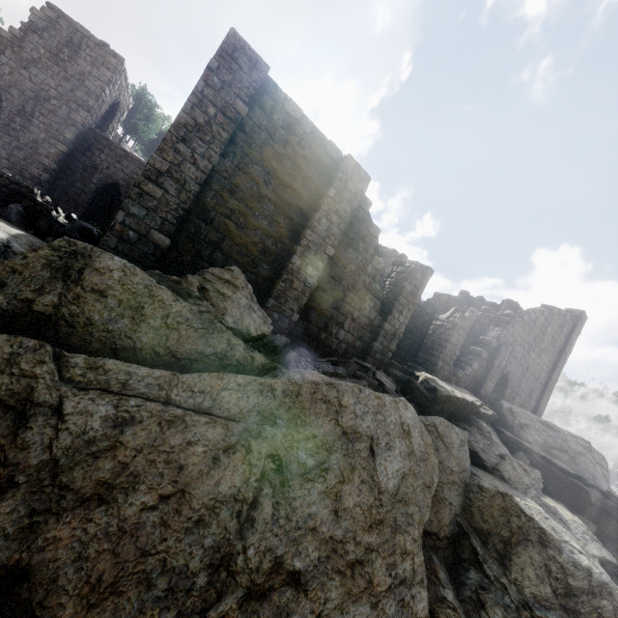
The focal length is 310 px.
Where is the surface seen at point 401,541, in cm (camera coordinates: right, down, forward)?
(196, 494, 657)

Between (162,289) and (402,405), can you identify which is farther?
(402,405)

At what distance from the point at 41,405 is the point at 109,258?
2983 millimetres

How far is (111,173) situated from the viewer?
20.8 meters

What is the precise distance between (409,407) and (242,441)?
15.0ft

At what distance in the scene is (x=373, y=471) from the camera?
22.4 feet

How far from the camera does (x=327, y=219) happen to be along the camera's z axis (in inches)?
420

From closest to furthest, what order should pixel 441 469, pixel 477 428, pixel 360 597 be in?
pixel 360 597 < pixel 441 469 < pixel 477 428

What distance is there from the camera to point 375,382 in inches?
421

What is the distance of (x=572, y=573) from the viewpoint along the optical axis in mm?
7156

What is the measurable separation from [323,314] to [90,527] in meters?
8.74

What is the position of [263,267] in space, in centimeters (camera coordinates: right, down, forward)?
(-151, -135, 1016)

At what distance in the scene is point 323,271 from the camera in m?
11.4

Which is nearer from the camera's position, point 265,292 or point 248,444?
point 248,444

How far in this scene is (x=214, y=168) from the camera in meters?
8.84

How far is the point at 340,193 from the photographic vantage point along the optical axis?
1073 centimetres

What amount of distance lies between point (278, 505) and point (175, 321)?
4.11 meters

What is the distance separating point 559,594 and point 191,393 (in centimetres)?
942

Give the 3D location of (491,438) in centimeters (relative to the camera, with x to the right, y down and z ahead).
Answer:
(784, 557, 1324)

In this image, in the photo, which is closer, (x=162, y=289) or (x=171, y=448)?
(x=171, y=448)

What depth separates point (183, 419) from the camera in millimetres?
5328

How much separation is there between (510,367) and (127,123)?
207ft

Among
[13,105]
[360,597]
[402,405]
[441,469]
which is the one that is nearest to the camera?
[360,597]
